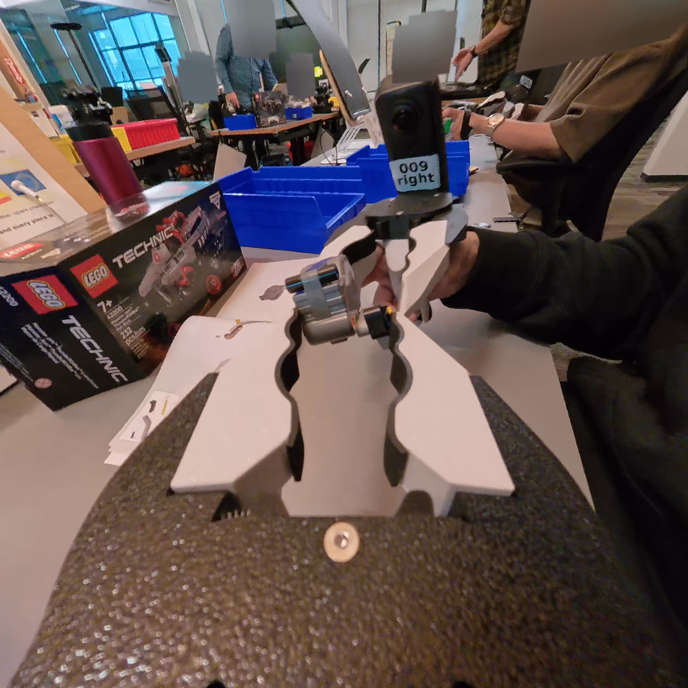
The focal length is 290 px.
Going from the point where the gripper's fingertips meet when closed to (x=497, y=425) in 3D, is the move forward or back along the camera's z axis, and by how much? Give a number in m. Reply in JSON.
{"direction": "back", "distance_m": 0.076}

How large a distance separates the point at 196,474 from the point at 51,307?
0.296 metres

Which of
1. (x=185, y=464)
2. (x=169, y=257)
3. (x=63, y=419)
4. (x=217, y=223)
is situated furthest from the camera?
(x=217, y=223)

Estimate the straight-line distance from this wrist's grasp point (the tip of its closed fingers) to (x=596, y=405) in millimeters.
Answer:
251

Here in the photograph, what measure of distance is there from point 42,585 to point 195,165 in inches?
160.66

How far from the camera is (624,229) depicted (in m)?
2.166

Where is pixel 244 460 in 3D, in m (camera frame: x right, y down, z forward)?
(-0.023, 0.027, 0.067)

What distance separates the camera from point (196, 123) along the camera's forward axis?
310.3 cm

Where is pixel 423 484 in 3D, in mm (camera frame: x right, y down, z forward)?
(19, 33, 67)

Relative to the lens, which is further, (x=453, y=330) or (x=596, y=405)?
(x=453, y=330)

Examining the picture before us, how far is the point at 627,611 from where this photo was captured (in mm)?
164

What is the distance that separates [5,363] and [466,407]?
383mm

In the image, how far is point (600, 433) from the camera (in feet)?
0.791

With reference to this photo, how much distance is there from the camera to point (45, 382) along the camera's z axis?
28.3cm

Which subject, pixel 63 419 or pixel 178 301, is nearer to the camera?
pixel 63 419

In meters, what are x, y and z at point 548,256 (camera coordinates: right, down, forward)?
(0.197, -0.084, 0.279)

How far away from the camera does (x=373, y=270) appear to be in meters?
0.258

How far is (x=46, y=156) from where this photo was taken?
349 mm

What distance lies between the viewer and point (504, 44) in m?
2.322

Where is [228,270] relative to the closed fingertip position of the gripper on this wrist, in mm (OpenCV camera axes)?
(-184, -102, 307)

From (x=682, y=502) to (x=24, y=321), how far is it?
0.488 metres

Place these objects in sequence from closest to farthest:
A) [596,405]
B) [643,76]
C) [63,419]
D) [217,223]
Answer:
[596,405], [63,419], [217,223], [643,76]

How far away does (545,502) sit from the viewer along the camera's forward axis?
2.35 inches

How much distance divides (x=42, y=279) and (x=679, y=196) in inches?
22.45

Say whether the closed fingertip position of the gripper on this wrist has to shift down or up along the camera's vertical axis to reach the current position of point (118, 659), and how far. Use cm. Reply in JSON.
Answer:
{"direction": "down", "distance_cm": 5.6}

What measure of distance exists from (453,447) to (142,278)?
0.357m
